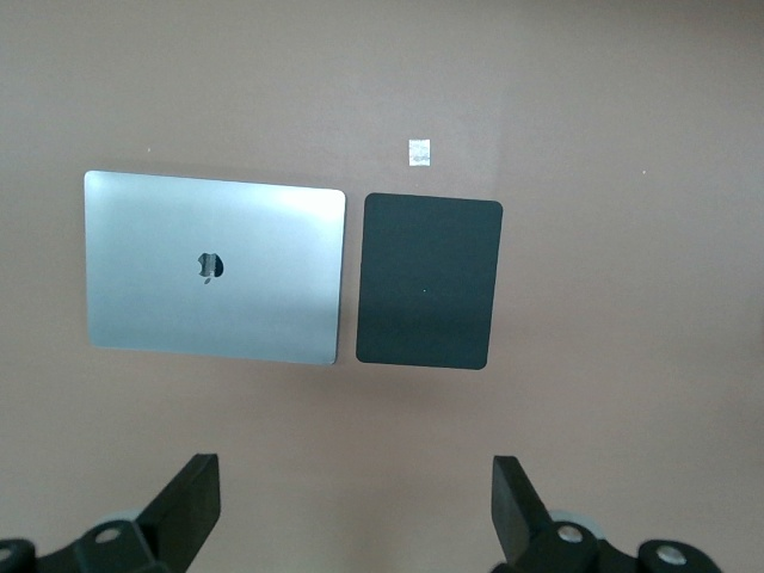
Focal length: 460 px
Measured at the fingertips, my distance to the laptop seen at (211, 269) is 438 millimeters.
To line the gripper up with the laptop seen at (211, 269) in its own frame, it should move 196 millimeters to the left and 55 millimeters up.
